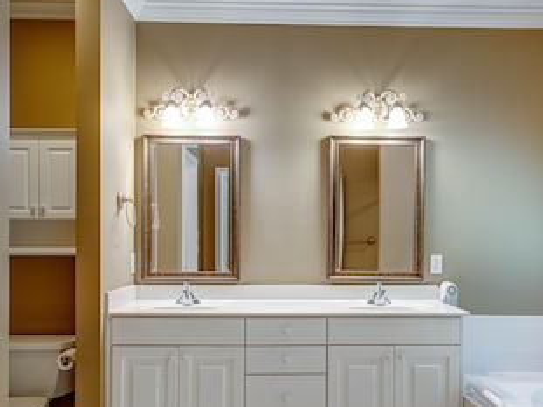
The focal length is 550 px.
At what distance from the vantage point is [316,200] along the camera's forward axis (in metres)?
3.24

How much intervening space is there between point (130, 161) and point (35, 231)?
63 centimetres

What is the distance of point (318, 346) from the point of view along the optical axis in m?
2.72

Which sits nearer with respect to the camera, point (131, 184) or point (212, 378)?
point (212, 378)

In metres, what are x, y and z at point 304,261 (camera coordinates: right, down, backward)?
(0.20, 0.34, -3.22)

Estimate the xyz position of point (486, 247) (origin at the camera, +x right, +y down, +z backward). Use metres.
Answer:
(1.27, 0.26, -3.19)

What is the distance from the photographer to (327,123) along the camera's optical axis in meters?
3.27

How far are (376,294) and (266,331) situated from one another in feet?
2.36

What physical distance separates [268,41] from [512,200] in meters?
1.71

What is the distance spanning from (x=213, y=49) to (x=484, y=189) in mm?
1778

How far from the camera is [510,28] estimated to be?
3.26 m

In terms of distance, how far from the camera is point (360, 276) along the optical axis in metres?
3.18

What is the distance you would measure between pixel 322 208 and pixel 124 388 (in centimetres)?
145

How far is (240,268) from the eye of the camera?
3.20 m

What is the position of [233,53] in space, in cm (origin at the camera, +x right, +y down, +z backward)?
(-22, -86, -328)

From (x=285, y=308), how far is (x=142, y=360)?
2.55 ft

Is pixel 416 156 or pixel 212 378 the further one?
pixel 416 156

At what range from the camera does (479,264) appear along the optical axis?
3.18m

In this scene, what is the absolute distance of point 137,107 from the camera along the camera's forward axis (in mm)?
3259

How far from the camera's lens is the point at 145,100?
3.27 m
